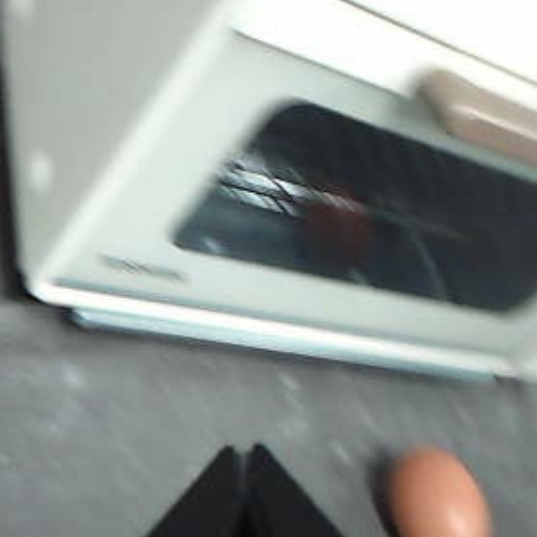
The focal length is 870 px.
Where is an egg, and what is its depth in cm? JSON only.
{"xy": [437, 507], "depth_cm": 41.2}
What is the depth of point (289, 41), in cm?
27.8
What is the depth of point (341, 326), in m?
0.439
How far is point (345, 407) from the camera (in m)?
0.463
